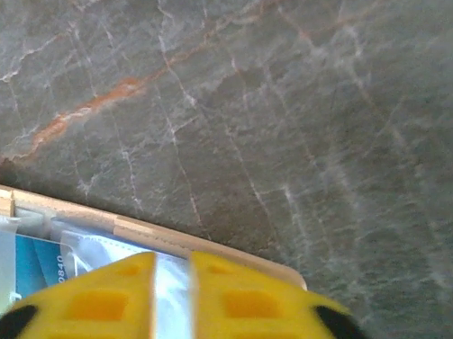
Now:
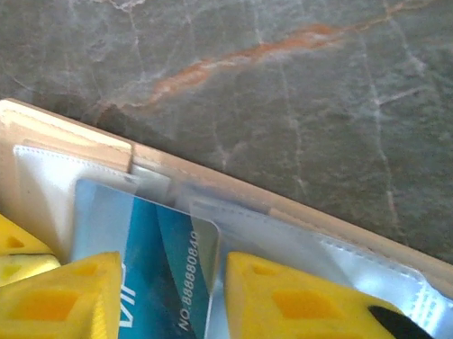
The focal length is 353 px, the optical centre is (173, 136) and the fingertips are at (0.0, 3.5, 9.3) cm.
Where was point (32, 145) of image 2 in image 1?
out of view
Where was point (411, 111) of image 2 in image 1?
[193, 134]
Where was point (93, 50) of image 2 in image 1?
out of view
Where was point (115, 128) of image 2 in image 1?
[9, 177]
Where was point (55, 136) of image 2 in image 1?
out of view
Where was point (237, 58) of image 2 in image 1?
[83, 110]
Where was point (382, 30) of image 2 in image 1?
[166, 77]
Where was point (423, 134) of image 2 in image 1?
[203, 150]
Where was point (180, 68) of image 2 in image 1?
[48, 122]
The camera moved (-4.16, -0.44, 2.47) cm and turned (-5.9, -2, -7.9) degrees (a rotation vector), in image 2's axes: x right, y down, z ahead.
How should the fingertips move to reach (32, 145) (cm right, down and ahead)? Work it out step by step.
Same point in image 1: out of view, so can't triangulate
Estimated depth ≈ 12.9 cm
Right of the camera = (x - centre x) * depth / focal length = (32 - 173) * 12.9 / 353 = -5.2 cm
Down from the camera = (y - centre y) * depth / focal length = (145 - 136) * 12.9 / 353 = 0.3 cm
Offset = (right, down, depth) - fingertips = (-5.2, 0.3, 12.9) - (0.0, 3.5, 9.3) = (-5.2, -3.2, 3.6) cm
Would closing now pinch that exact spot? no
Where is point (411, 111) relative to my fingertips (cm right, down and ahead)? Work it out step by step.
Same point in image 1: (193, 134)
Lens distortion: small
Without the rotation = (193, 134) rotated by (5.9, 2, 7.9) degrees = (208, 101)
Parallax in x = 208 - 411 = -203 px
Pixels from centre = 208 - 173 = 35 px
Depth = (focal length * move right - pixels from centre * move ahead) / parallax = (353 * (-4.16) - 35 * 2.47) / (-203) = (-1468.48 - 86.45) / (-203) = -1554.93 / (-203) = 7.7 cm
Right of the camera = (x - centre x) * depth / focal length = (411 - 173) * 7.7 / 353 = 5.2 cm
Down from the camera = (y - centre y) * depth / focal length = (111 - 136) * 7.7 / 353 = -0.5 cm
Offset = (right, down, depth) - fingertips = (5.2, -0.5, 7.7) - (0.0, 3.5, 9.3) = (5.2, -4.0, -1.6) cm
Would closing now pinch that exact spot? no
